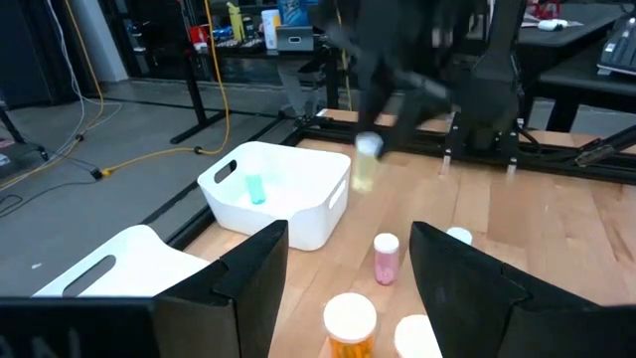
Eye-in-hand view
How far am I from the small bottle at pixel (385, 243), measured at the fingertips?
26.0 centimeters

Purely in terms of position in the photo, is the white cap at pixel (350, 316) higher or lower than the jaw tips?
Lower

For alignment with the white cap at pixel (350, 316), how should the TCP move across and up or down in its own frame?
Right by 1.5 centimeters and down by 15.0 centimeters

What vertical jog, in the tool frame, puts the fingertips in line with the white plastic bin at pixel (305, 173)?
Down by 11.0 centimeters

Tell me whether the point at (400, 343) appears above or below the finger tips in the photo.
Below

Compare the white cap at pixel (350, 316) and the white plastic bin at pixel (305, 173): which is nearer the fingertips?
The white cap

